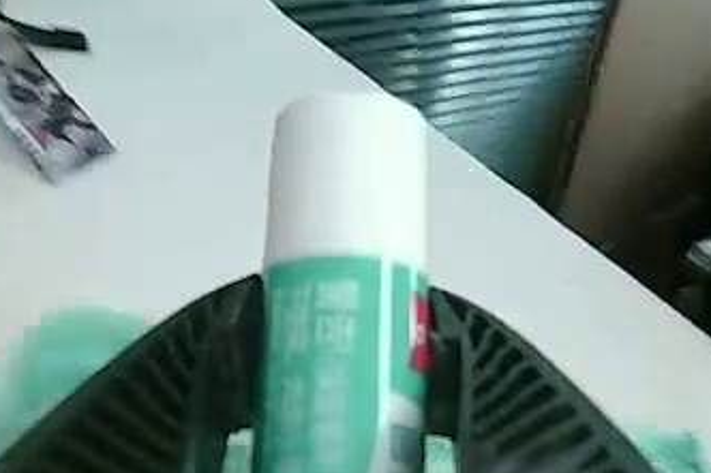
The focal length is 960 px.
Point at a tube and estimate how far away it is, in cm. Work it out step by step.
Pixel: (343, 347)
Endpoints: (260, 378), (424, 382)
Apparent size = √((424 − 260)² + (382 − 378)²) = 164 px
Real size ≈ 2.1 cm
Depth = focal length × real size ÷ apparent size = 960 × 2.1 ÷ 164 = 12.3 cm
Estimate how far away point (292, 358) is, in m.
0.12
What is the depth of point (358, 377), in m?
0.12
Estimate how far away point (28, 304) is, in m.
0.43
